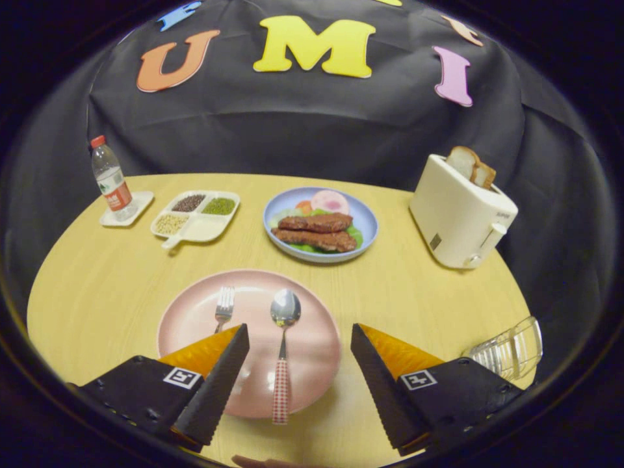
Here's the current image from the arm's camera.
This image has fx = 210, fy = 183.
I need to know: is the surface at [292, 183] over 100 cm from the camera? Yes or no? no
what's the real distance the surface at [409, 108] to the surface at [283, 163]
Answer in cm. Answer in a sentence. The vector from the surface at [409, 108] to the surface at [283, 163] has a length of 45.8 cm.
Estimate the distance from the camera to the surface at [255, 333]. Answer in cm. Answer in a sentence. Looking through the camera, the surface at [255, 333] is about 20.9 cm away.
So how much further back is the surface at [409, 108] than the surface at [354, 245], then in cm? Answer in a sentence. From the viewpoint, the surface at [409, 108] is farther than the surface at [354, 245] by approximately 17.6 cm.
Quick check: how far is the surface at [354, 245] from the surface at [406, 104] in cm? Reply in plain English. Straight-line distance, the surface at [354, 245] to the surface at [406, 104]: 55.6 cm.
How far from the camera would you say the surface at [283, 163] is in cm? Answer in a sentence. The z-distance from the camera to the surface at [283, 163] is 60.9 cm.
